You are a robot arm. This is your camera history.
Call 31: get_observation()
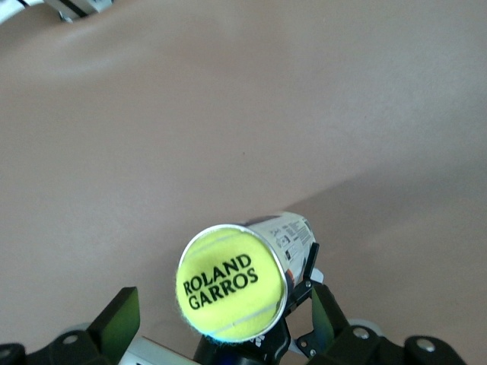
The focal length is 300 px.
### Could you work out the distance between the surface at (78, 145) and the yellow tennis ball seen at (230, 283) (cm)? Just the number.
37.5

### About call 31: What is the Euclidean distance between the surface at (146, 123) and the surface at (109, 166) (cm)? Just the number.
8.2

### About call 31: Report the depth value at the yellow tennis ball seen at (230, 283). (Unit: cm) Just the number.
15.7

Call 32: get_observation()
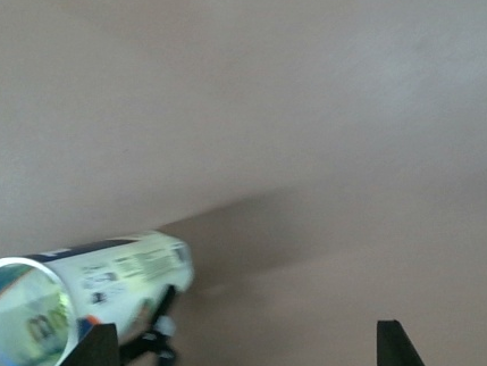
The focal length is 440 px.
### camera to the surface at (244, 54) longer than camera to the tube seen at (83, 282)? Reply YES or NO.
YES.

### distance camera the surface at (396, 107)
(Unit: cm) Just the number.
42.4

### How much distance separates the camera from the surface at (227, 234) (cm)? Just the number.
45.3

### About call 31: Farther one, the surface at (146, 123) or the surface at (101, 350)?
surface at (146, 123)

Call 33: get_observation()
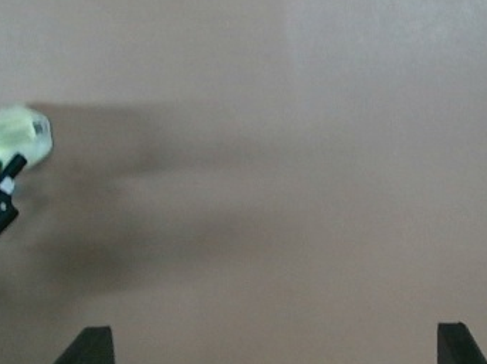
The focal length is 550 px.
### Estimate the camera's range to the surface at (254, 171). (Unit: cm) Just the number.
63.3

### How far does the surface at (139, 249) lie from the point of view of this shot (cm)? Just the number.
67.2

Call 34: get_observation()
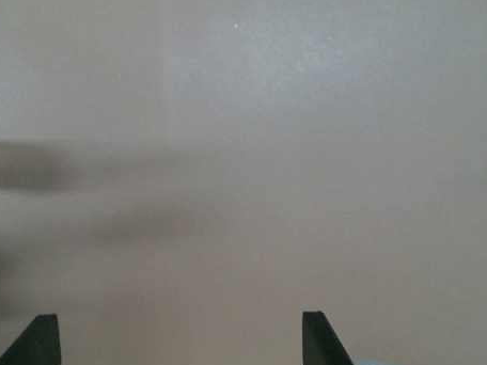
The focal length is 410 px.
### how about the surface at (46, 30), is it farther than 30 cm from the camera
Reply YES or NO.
YES.

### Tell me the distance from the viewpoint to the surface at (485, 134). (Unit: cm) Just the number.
64.1

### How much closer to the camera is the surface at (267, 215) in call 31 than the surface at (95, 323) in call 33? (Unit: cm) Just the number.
30.8

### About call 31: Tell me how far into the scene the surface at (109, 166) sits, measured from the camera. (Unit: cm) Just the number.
42.2

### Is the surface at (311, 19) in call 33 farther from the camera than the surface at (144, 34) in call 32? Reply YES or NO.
YES.

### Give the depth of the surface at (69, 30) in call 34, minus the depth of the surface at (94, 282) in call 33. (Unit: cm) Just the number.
-12.0

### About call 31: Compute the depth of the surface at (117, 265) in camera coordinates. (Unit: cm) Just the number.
42.6

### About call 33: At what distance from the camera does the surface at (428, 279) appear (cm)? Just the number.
63.0

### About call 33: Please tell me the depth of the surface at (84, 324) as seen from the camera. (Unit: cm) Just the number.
70.2

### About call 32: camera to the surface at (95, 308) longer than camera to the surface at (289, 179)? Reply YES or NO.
NO.

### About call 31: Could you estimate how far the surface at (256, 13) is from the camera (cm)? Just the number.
38.6

